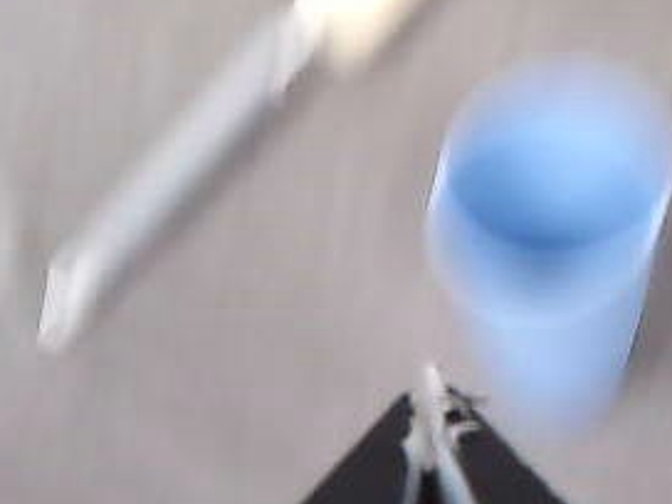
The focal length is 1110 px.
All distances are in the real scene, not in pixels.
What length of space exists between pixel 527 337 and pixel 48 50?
1.328 ft

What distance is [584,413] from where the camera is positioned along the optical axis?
17.96 inches

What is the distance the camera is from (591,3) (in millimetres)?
614

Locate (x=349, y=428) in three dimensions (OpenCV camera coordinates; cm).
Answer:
(0.6, 7.6, 48.1)

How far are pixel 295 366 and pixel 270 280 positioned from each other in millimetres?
51

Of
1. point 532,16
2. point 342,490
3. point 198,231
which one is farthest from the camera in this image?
point 532,16

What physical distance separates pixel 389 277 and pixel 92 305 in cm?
14.3

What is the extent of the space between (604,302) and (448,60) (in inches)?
10.85

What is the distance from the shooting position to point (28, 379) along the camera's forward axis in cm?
52.9

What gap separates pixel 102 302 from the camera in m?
0.548

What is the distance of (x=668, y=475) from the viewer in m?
0.439

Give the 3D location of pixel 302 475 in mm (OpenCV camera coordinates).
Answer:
(-14, 93, 472)

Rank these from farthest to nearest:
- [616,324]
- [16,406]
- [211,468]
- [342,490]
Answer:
[16,406]
[211,468]
[616,324]
[342,490]

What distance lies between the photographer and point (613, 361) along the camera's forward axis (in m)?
0.415

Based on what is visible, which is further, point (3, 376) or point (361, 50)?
point (361, 50)

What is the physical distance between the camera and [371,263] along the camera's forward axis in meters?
0.532

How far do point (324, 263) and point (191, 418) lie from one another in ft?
0.317

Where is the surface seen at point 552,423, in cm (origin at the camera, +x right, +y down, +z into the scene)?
(9.0, 7.2, 46.1)

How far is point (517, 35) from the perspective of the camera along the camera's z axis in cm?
60.8

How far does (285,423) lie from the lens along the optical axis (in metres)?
0.489

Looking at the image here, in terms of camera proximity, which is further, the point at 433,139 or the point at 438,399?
the point at 433,139

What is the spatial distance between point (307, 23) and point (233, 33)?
4.6cm

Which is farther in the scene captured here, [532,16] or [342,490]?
[532,16]
